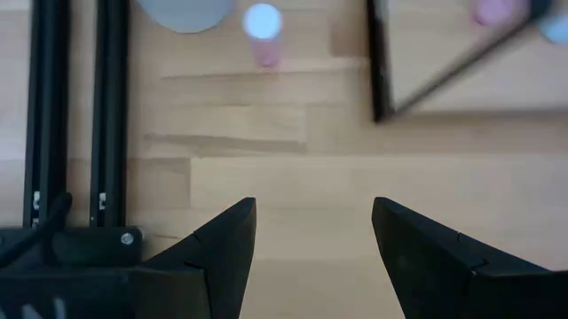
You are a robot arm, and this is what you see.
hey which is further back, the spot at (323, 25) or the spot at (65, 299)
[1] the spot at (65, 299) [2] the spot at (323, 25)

[2]

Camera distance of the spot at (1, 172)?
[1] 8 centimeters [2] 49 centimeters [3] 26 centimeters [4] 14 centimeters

[3]

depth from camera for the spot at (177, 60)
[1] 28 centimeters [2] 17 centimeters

[1]

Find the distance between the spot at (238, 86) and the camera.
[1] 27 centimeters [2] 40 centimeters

[1]

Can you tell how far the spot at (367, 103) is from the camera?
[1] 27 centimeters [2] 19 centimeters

[1]

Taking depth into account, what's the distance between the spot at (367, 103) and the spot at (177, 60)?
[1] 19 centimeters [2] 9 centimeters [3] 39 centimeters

[1]

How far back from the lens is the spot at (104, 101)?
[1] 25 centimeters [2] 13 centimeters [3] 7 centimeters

[1]

